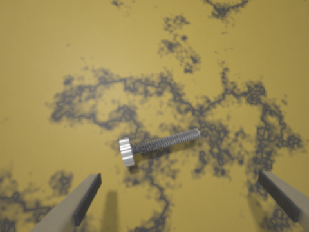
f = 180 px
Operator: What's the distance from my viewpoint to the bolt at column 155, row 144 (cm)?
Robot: approximately 12.0 cm
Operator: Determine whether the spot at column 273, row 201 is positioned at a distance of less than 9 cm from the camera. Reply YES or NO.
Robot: NO
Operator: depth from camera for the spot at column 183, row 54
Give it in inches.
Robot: approximately 6.1 in
